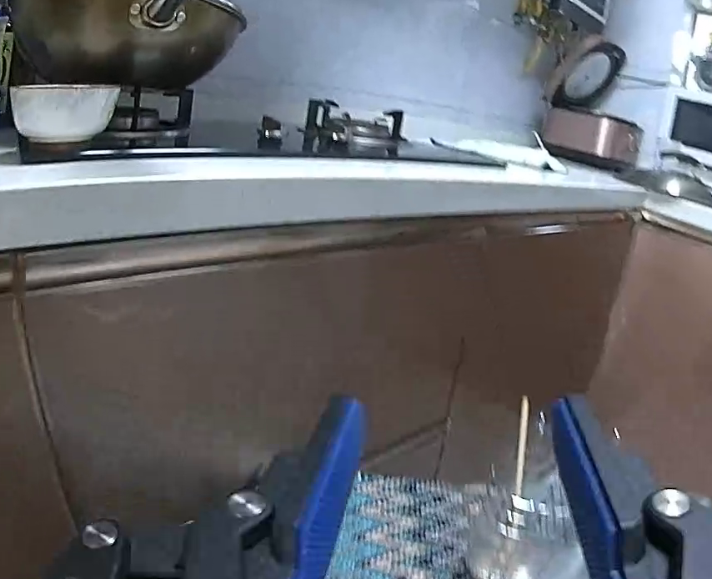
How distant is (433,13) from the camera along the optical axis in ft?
3.857

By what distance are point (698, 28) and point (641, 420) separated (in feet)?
4.417

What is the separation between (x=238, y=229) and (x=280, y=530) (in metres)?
0.379

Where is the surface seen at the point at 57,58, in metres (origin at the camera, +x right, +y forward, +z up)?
(-0.346, 0.457, 0.243)

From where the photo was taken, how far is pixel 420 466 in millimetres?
783

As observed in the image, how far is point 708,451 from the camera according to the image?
0.962 metres

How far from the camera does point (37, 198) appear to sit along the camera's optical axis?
313mm

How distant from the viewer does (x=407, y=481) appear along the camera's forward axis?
22.60 inches

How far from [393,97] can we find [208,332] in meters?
0.932

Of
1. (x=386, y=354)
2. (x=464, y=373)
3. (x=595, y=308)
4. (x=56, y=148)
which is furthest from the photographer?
(x=595, y=308)

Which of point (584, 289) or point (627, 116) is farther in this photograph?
point (627, 116)

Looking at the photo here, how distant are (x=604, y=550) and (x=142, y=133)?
59.7cm

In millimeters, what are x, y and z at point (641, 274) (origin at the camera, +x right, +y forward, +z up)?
(658, 1057, 33)

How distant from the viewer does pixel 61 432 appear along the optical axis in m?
0.385

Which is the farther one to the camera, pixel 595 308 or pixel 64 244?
pixel 595 308

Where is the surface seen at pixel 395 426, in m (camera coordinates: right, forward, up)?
(0.051, 0.702, -0.193)

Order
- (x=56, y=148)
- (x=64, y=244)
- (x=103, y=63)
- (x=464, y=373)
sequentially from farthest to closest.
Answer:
(x=464, y=373), (x=103, y=63), (x=56, y=148), (x=64, y=244)

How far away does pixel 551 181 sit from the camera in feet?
2.500

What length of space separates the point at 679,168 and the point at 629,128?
1.090 feet

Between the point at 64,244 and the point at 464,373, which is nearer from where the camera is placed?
the point at 64,244

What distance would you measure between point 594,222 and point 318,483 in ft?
3.070

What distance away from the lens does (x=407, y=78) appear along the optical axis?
1204mm

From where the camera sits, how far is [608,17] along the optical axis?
1.482 metres
